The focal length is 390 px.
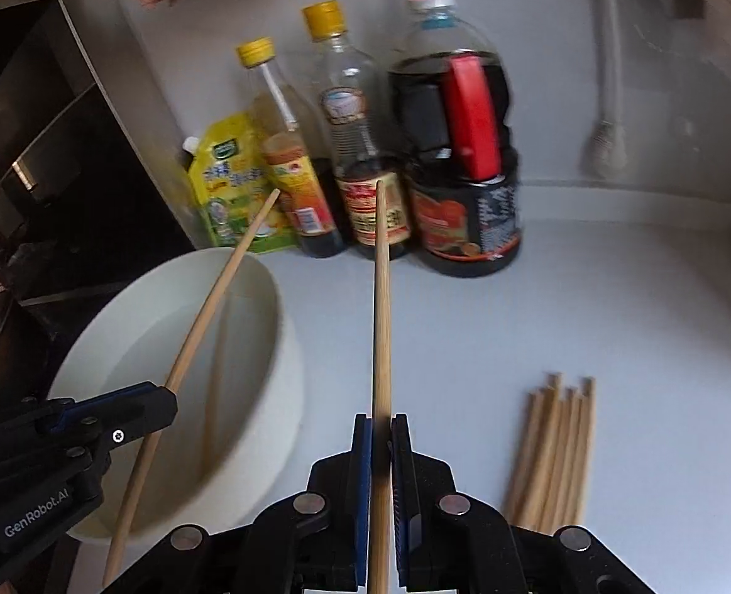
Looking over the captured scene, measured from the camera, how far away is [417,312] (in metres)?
0.339

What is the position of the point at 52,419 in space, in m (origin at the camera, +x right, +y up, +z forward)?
(-0.128, -0.045, 0.113)

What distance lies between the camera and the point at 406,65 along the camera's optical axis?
243 mm

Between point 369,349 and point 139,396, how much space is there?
0.210 m

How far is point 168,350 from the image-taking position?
0.361 meters

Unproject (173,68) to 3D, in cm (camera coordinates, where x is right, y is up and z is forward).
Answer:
(-22.7, 27.8, 36.0)

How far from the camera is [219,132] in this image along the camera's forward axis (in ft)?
1.361

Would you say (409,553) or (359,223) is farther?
(359,223)

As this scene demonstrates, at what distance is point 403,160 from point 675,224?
312 mm

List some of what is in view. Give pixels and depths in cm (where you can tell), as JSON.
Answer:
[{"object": "dark stove", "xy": [11, 161]}, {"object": "bowl", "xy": [276, 364], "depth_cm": 22.9}]

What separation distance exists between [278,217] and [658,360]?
417mm

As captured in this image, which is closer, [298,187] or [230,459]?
[230,459]

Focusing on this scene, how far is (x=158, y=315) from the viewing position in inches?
15.69

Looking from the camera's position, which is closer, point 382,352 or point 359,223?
point 382,352

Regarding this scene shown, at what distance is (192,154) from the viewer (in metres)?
0.438

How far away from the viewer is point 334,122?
30.2 centimetres

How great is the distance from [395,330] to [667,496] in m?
0.255

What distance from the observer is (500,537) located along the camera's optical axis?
60 millimetres
